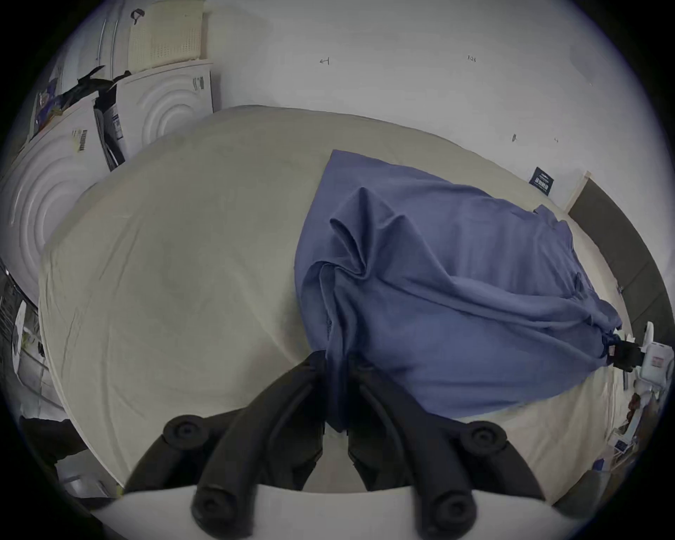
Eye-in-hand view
Query: What's the camera depth reading for the spot at (334, 94) in metres?
Result: 0.696m
Query: Estimate the camera's range to the spot at (437, 109). Answer in metres.
Result: 0.636m
Query: what depth is the spot at (233, 110) at
Answer in metres.
Result: 0.637m
